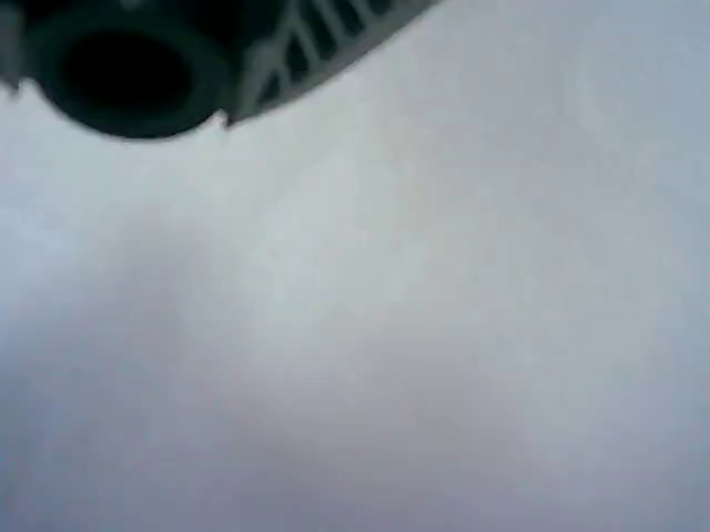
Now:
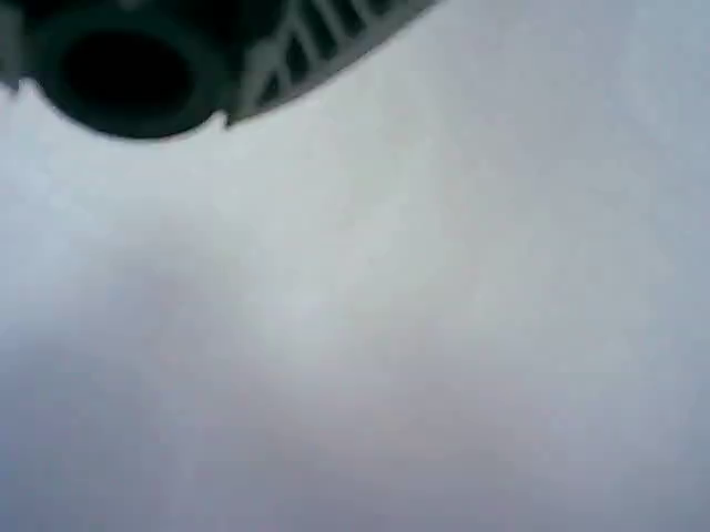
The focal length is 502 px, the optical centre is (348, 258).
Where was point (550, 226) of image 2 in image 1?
[578, 246]
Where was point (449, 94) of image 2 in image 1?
[493, 112]
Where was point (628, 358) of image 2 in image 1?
[640, 377]
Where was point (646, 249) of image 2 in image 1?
[668, 273]
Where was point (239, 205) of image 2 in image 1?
[273, 208]
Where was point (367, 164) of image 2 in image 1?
[405, 175]
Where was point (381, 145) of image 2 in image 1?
[420, 157]
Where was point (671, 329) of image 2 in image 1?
[684, 351]
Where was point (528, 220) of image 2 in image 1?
[557, 238]
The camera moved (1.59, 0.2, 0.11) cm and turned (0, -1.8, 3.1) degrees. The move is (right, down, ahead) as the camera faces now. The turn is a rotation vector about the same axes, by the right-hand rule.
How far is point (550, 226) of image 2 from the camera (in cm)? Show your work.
Same point in image 1: (578, 246)
Lens distortion: small
With the camera's turn undone = (578, 246) rotated by (0, 1.8, -3.1) degrees = (596, 233)
Shift in x = 596 - 550 = 46 px
Pixels from centre = 596 - 348 = 248 px
Depth = (focal length × move right - pixels from centre × move ahead) / shift = (502 × 1.59 - 248 × 0.11) / 46 = (798.18 - 27.28) / 46 = 770.9 / 46 = 16.8 cm
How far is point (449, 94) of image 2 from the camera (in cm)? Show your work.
Same point in image 1: (493, 112)
Lens distortion: small
With the camera's turn undone = (493, 112) rotated by (0, 1.8, -3.1) degrees = (502, 102)
Shift in x = 502 - 449 = 53 px
Pixels from centre = 502 - 348 = 154 px
Depth = (focal length × move right - pixels from centre × move ahead) / shift = (502 × 1.59 - 154 × 0.11) / 53 = (798.18 - 16.94) / 53 = 781.24 / 53 = 14.7 cm
